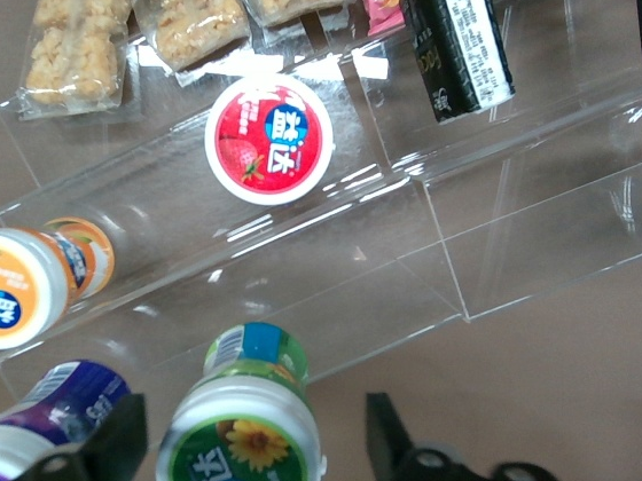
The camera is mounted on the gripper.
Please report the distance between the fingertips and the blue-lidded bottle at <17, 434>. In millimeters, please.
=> It measures 86 mm.
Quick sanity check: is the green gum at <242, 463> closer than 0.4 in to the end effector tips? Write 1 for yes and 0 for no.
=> 0
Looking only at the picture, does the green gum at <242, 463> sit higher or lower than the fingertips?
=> In the picture, the green gum at <242, 463> appears lower than the fingertips.
